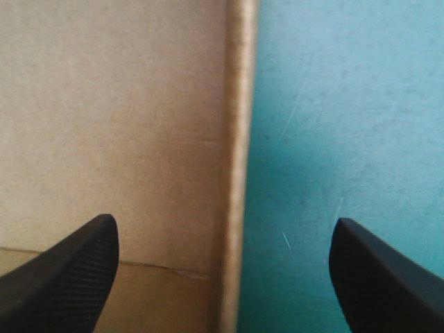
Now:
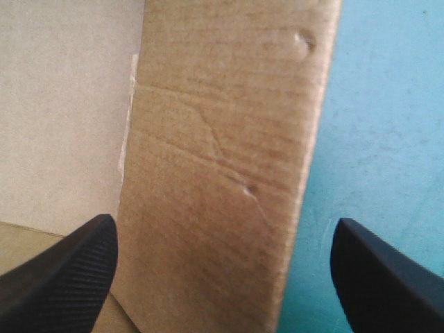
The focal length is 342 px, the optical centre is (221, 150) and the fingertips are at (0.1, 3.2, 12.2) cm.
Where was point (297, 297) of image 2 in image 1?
[307, 287]
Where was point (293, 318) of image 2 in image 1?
[304, 310]
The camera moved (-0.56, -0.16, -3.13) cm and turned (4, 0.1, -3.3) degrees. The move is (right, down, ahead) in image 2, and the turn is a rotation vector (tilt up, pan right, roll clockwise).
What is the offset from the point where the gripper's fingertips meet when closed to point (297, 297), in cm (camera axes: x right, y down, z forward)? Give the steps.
Match in image 1: (307, 287)
Lens distortion: small
Without the rotation = (307, 287) rotated by (-4, -0.1, 3.3) degrees = (300, 320)
Parallax in y = 320 - 297 = 23 px
Pixels from centre = 320 - 150 = 170 px
Depth = (focal length × move down - pixels from centre × move ahead) / parallax = (342 × (-0.16) - 170 × (-3.13)) / 23 = (-54.72 - (-532.1)) / 23 = 477.38 / 23 = 20.8 cm
Right of the camera = (x - centre x) × depth / focal length = (297 - 221) × 20.8 / 342 = 4.6 cm
Down from the camera = (y - centre y) × depth / focal length = (297 - 150) × 20.8 / 342 = 8.9 cm
Offset = (right, down, depth) - fingertips = (4.6, 8.9, 20.8) - (0.1, 3.2, 12.2) = (4.5, 5.7, 8.6) cm
Would the fingertips close on that exact spot? no
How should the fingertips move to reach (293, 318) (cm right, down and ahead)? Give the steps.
Match in image 1: (304, 310)
Lens distortion: small
Without the rotation = (304, 310) rotated by (-4, -0.1, 3.3) degrees = (296, 345)
Parallax in y = 345 - 318 = 27 px
Pixels from centre = 345 - 150 = 195 px
Depth = (focal length × move down - pixels from centre × move ahead) / parallax = (342 × (-0.16) - 195 × (-3.13)) / 27 = (-54.72 - (-610.35)) / 27 = 555.63 / 27 = 20.6 cm
Right of the camera = (x - centre x) × depth / focal length = (293 - 221) × 20.6 / 342 = 4.3 cm
Down from the camera = (y - centre y) × depth / focal length = (318 - 150) × 20.6 / 342 = 10.1 cm
Offset = (right, down, depth) - fingertips = (4.3, 10.1, 20.6) - (0.1, 3.2, 12.2) = (4.2, 6.9, 8.4) cm
Would the fingertips close on that exact spot? no
